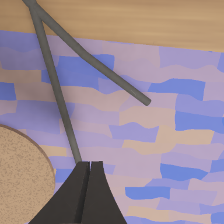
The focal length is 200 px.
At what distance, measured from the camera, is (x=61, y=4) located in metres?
0.119

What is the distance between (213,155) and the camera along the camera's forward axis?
0.158 metres

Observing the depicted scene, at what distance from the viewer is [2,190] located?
0.159 metres

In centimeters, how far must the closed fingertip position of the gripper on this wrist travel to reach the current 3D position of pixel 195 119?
8.3

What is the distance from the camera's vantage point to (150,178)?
164 millimetres

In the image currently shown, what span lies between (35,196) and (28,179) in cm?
1.7

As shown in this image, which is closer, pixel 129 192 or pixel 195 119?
pixel 195 119

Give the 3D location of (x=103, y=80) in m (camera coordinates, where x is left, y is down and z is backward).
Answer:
(0.006, -0.021, -0.135)

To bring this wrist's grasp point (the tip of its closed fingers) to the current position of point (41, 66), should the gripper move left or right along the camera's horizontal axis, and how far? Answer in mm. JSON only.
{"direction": "left", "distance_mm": 34}

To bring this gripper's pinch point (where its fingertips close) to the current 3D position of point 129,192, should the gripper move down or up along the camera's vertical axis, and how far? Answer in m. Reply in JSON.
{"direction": "down", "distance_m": 0.035}

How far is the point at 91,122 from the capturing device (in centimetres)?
14.6

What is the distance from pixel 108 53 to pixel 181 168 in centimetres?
10.6

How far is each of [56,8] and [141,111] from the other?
3.38 inches

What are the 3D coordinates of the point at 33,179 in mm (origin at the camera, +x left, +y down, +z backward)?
(62, 53, -156)

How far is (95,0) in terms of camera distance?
11.9 centimetres

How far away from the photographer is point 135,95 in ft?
0.440

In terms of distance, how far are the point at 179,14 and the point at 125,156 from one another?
104mm

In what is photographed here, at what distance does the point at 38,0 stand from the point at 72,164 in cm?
11.6

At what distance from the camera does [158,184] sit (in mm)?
166

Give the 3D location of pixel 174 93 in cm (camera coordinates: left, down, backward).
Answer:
(-4.3, -1.3, -14.0)

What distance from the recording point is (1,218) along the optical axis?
16.9 centimetres
